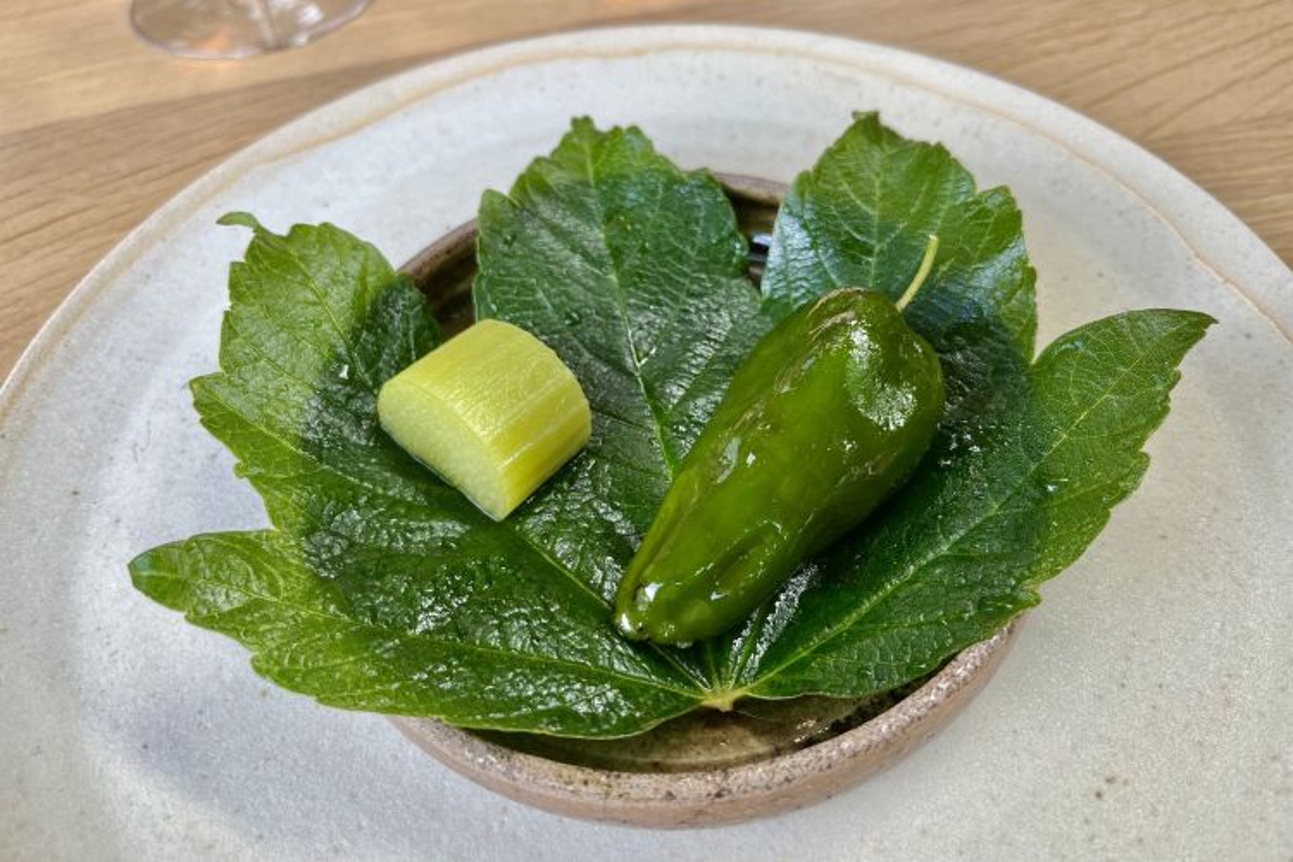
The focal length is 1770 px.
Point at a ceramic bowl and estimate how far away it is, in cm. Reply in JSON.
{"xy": [707, 738], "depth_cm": 25.4}
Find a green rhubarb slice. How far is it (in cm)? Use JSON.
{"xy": [488, 414], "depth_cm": 25.5}
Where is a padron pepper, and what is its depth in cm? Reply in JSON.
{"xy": [787, 464], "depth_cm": 24.2}
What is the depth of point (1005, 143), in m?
0.341
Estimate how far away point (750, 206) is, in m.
0.302
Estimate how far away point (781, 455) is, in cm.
24.2
